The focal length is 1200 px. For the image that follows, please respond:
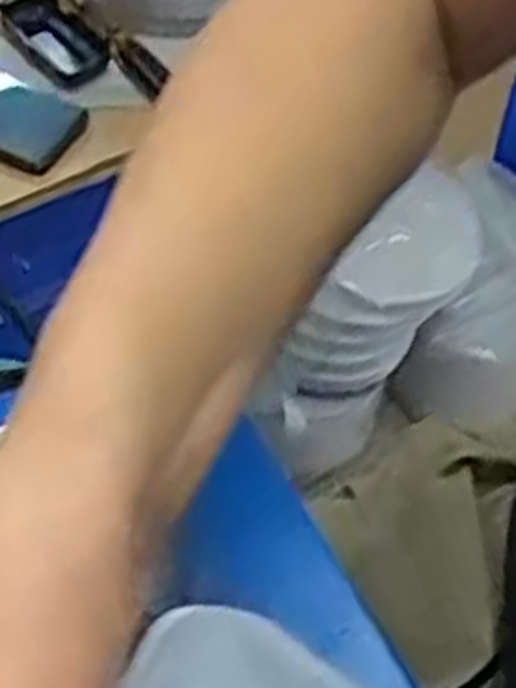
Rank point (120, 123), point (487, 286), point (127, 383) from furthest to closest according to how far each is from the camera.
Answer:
point (487, 286), point (120, 123), point (127, 383)

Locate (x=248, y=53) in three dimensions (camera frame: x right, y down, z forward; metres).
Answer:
(-0.003, -0.087, 0.355)

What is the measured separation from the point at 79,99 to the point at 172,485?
738mm

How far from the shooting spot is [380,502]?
629 millimetres

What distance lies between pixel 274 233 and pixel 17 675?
144 millimetres

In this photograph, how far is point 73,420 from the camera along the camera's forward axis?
28.2 cm

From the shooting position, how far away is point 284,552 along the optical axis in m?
0.428

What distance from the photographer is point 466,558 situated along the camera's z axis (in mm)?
585

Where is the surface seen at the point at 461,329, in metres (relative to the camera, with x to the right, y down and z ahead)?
(0.210, -0.016, 1.263)

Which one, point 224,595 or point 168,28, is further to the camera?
point 168,28

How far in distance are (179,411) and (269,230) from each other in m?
0.059

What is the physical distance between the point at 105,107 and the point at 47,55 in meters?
0.126

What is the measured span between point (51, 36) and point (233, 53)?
0.760m

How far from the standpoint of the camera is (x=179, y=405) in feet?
0.992

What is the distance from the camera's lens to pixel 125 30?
1.019m

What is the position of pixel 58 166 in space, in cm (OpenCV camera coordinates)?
(-15.8, -14.0, 93.9)

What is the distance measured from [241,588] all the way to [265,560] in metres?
0.013

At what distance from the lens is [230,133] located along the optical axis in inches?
13.30

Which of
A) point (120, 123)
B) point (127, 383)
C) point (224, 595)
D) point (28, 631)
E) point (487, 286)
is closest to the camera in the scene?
point (28, 631)

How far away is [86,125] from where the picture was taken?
974mm

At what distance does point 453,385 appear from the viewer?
49.81 inches

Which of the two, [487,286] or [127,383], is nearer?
[127,383]
